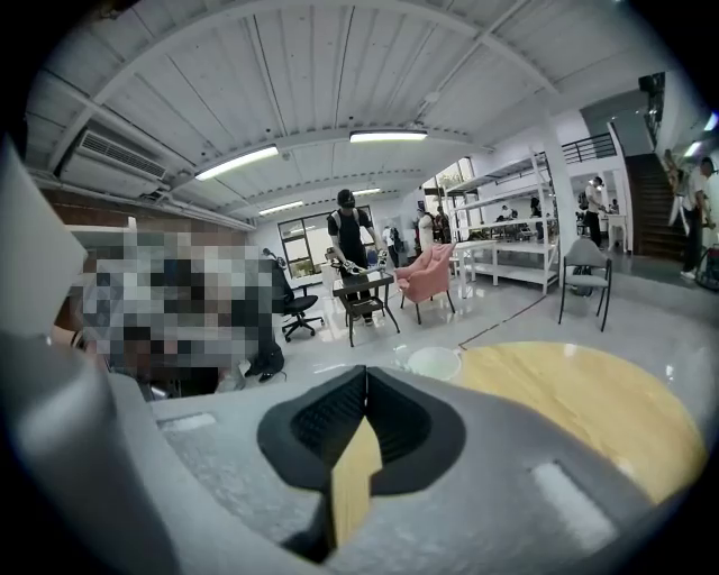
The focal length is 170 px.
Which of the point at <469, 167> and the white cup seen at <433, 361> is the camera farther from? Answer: the point at <469, 167>
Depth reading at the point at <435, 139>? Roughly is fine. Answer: 2.4 meters
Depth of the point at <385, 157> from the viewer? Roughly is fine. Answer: 3.4 meters
